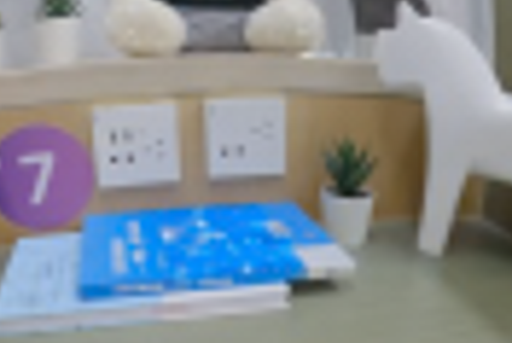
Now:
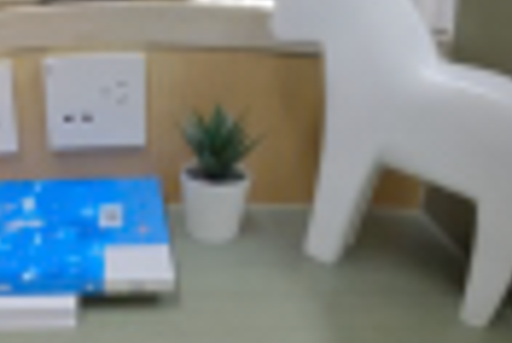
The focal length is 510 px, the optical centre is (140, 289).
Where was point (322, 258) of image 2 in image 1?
[433, 252]
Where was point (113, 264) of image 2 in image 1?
[309, 257]
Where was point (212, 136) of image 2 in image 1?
[346, 162]
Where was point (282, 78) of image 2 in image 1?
[380, 116]
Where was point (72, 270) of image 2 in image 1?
[277, 265]
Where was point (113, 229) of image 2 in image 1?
[286, 236]
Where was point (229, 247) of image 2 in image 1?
[363, 249]
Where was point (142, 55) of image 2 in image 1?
[283, 99]
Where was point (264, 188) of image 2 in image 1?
[371, 207]
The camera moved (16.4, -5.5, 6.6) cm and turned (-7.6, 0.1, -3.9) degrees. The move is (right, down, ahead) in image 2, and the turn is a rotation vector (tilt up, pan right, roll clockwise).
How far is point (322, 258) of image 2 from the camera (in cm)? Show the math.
Match in image 1: (433, 252)
Lens distortion: too large to triangulate
Depth by eye ≈ 40.9 cm
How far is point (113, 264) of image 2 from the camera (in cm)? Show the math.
Match in image 1: (309, 257)
Lens distortion: too large to triangulate
Depth by eye ≈ 35.3 cm
